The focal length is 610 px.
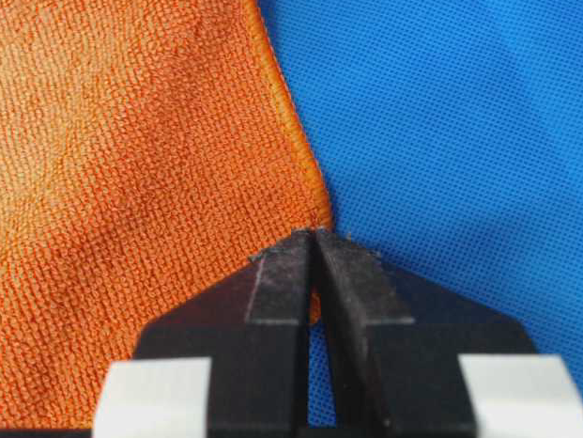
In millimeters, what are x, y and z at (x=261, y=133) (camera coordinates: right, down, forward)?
(-8, -24, 173)

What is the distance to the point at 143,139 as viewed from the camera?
169mm

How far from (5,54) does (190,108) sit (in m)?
0.056

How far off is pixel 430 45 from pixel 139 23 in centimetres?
7.7

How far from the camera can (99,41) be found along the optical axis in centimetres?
17.4

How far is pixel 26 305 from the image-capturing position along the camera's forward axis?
0.535 feet

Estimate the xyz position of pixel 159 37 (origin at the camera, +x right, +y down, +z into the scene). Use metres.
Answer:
(-0.037, -0.051, 0.171)

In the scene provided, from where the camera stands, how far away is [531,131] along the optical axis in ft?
0.518

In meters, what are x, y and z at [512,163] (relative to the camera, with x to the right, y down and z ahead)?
(0.056, -0.014, 0.156)

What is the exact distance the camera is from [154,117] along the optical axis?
0.170m

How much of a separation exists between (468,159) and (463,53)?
1.13 inches

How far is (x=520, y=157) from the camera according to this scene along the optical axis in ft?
0.514

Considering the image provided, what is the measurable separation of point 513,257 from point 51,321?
12.2cm

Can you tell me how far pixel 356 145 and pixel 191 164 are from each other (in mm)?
46

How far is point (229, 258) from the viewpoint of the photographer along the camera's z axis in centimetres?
16.8

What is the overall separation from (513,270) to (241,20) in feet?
0.326

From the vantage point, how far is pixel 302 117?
0.571 ft

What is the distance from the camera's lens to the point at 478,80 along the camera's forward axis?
0.160m
